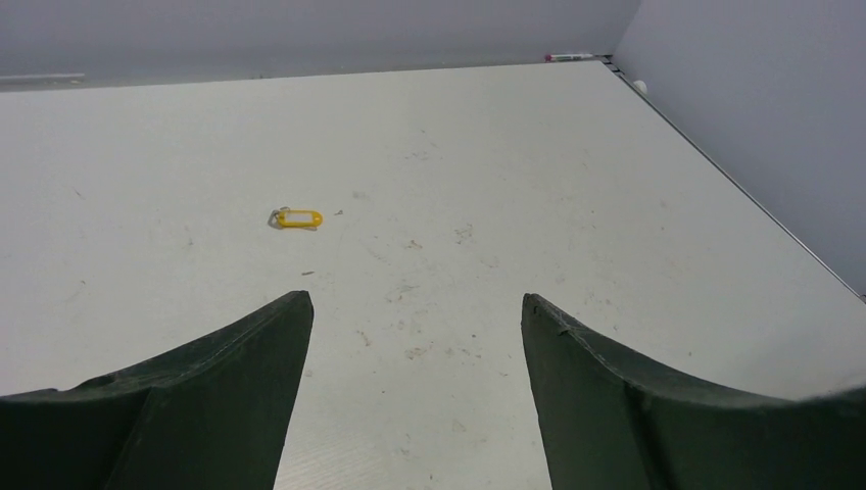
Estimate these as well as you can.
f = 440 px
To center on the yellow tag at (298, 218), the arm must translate left.
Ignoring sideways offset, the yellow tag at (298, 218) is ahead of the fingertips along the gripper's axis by 26.2 cm.
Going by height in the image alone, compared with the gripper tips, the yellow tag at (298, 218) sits higher.
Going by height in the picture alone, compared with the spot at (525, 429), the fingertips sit higher.
